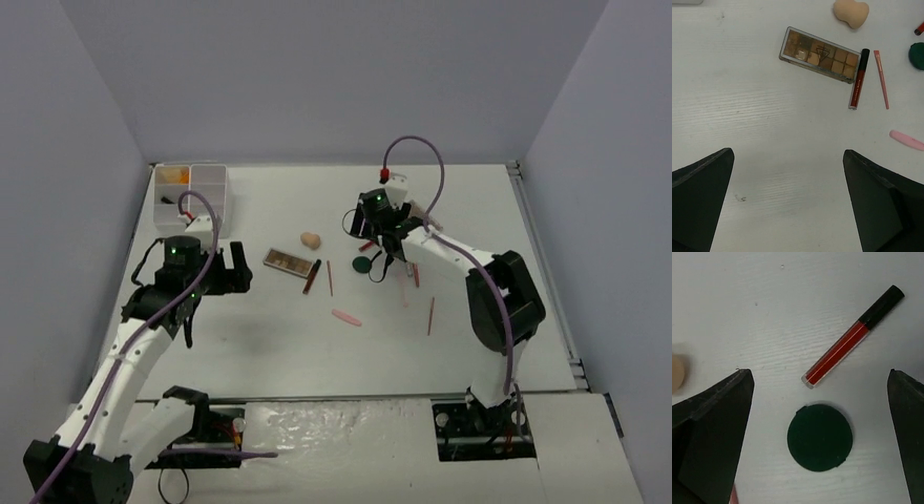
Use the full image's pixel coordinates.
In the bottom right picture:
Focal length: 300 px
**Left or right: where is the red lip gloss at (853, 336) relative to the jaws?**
right

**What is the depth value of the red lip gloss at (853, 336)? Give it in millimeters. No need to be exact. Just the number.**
231

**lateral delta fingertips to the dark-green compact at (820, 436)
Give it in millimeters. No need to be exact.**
right: 1

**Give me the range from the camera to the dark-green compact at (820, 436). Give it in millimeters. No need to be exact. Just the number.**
234

